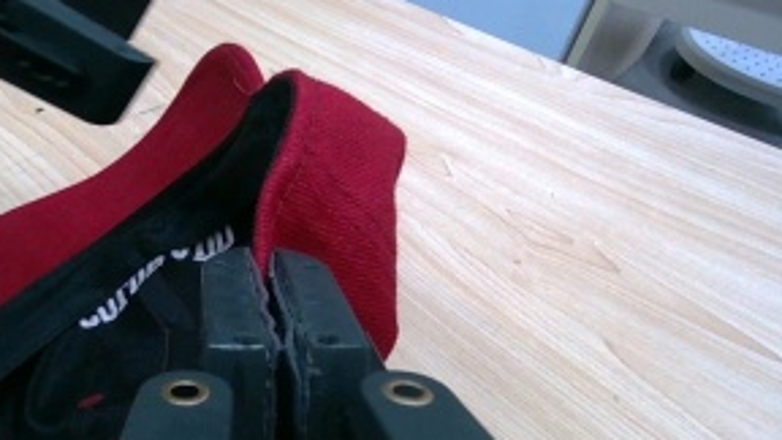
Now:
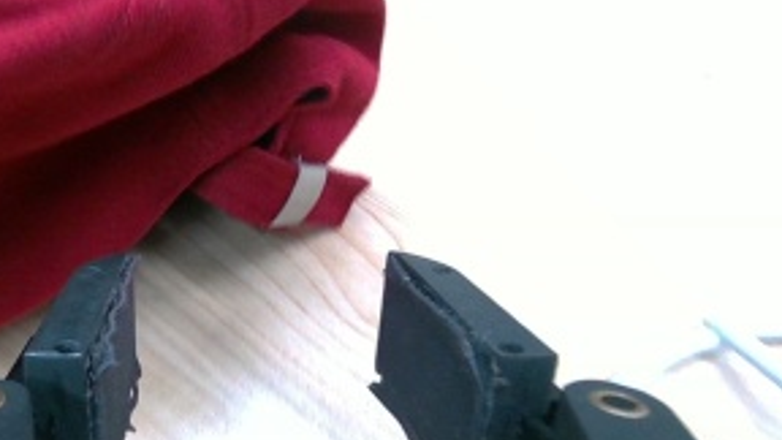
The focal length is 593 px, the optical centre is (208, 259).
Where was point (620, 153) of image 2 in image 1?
[704, 435]
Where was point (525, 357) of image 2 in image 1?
on the gripper
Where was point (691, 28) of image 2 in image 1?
[762, 303]
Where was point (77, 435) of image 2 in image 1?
on the gripper
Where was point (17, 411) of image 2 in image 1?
on the gripper
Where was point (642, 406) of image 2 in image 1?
on the gripper
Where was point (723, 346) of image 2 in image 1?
out of view
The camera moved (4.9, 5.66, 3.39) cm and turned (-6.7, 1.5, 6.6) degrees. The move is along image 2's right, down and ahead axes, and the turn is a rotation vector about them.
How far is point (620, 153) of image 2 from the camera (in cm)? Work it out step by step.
Same point in image 1: (704, 435)
Lens distortion: small
Without the rotation = (704, 435) rotated by (6.7, -1.5, -6.6) degrees = (680, 305)
Disparity in y = 305 - 153 = 152 px
Pixels from centre = 305 - 259 = 46 px
Depth = (focal length * move down - pixels from centre * move ahead) / disparity = (593 * 5.66 - 46 * 3.39) / 152 = (3356.38 - 155.94) / 152 = 3200.44 / 152 = 21.1 cm
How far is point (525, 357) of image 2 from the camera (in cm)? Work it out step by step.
Same point in image 1: it moves with the camera, so can't triangulate
Depth: about 7.0 cm
